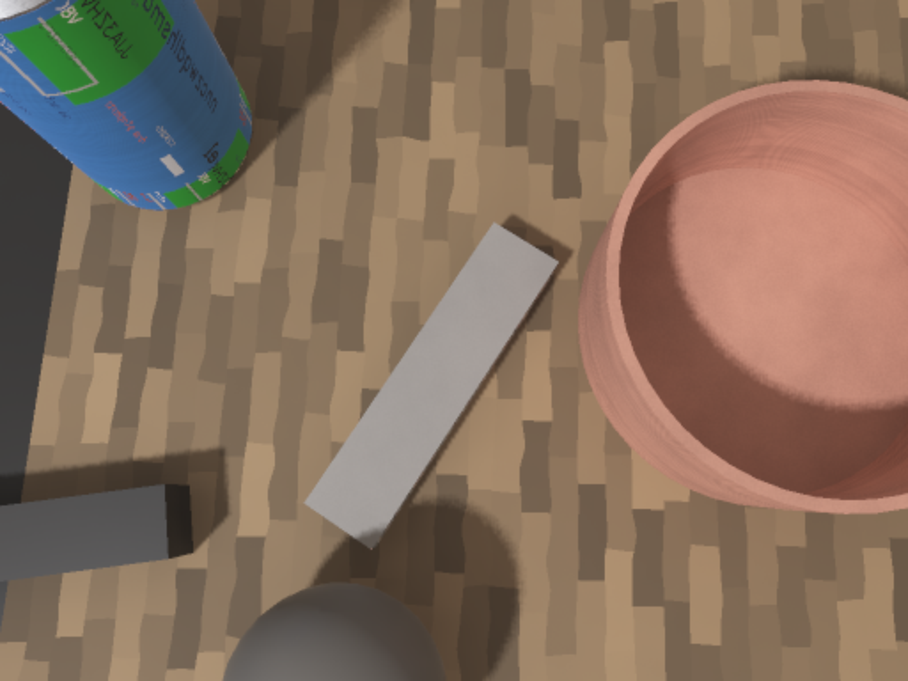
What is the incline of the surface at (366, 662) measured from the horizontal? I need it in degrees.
37 deg
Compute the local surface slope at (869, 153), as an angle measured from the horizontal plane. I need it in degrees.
90 deg
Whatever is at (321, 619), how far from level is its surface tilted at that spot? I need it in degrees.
52 deg
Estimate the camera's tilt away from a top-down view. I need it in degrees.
12 deg
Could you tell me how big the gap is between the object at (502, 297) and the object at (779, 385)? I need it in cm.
1 centimeter
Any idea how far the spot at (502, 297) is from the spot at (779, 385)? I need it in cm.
10 centimeters
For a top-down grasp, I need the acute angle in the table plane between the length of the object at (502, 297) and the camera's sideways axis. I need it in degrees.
57 deg
